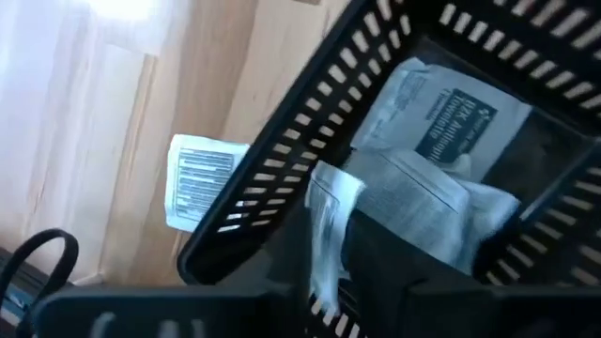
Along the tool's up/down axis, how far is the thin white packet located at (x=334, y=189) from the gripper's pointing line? Up 0.5 in.
